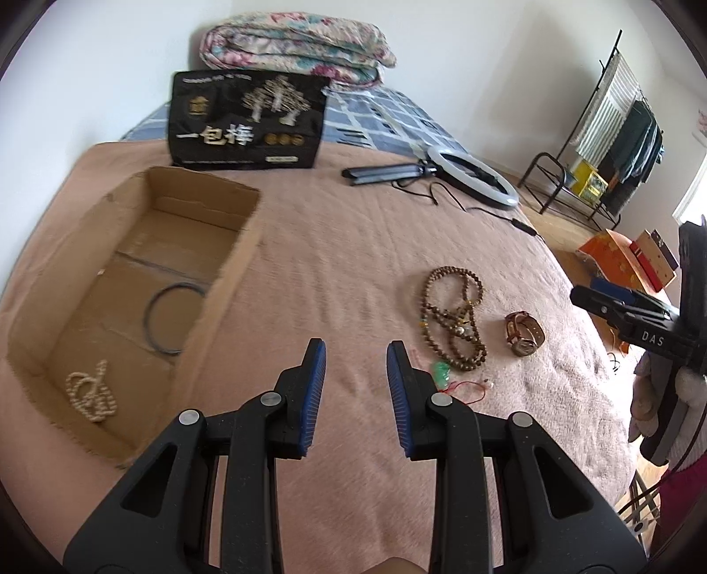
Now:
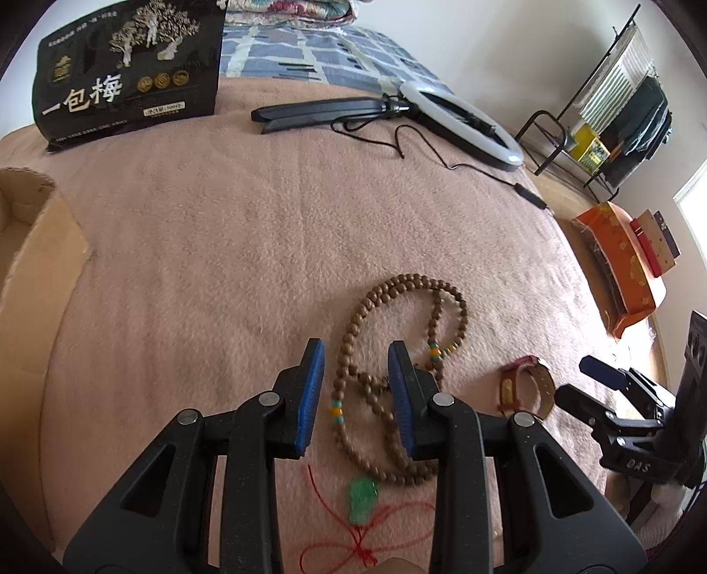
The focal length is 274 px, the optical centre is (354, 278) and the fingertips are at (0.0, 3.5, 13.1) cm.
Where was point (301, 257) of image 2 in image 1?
[395, 255]
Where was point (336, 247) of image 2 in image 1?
[410, 252]
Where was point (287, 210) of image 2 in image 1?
[381, 231]
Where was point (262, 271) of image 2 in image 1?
[377, 260]
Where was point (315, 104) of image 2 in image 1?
[379, 168]
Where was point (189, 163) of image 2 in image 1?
[313, 198]
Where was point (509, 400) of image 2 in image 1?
[513, 332]
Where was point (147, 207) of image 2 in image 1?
[296, 221]
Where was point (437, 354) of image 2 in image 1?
[470, 304]
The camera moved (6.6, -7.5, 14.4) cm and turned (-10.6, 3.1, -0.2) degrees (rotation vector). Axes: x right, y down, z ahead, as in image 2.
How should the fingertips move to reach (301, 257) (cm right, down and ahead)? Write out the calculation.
Same point in image 1: (395, 255)
Lens distortion: small
Without the rotation = (395, 255) rotated by (10.6, -3.1, 0.2) degrees = (381, 203)
Shift in x = 381 - 301 = 80 px
Pixels from centre = 381 - 354 = 27 px
Depth = (focal length * move right - pixels from centre * move ahead) / shift = (274 * 6.6 - 27 * 14.4) / 80 = (1808.4 - 388.8) / 80 = 1419.6 / 80 = 17.7 cm
Right of the camera = (x - centre x) * depth / focal length = (301 - 354) * 17.7 / 274 = -3.4 cm
Down from the camera = (y - centre y) * depth / focal length = (257 - 278) * 17.7 / 274 = -1.4 cm
Offset = (right, down, depth) - fingertips = (-3.4, -1.4, 17.7) - (0.0, 3.5, 13.1) = (-3.4, -4.9, 4.6) cm
Between the fingers? no
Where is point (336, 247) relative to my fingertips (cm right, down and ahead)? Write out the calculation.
Same point in image 1: (410, 252)
Lens distortion: small
Without the rotation = (410, 252) rotated by (10.6, -3.1, 0.2) degrees = (397, 200)
Shift in x = 397 - 336 = 61 px
Pixels from centre = 397 - 354 = 43 px
Depth = (focal length * move right - pixels from centre * move ahead) / shift = (274 * 6.6 - 43 * 14.4) / 61 = (1808.4 - 619.2) / 61 = 1189.2 / 61 = 19.5 cm
Right of the camera = (x - centre x) * depth / focal length = (336 - 354) * 19.5 / 274 = -1.3 cm
Down from the camera = (y - centre y) * depth / focal length = (247 - 278) * 19.5 / 274 = -2.2 cm
Offset = (right, down, depth) - fingertips = (-1.3, -2.2, 19.5) - (0.0, 3.5, 13.1) = (-1.3, -5.7, 6.4) cm
Between the fingers? no
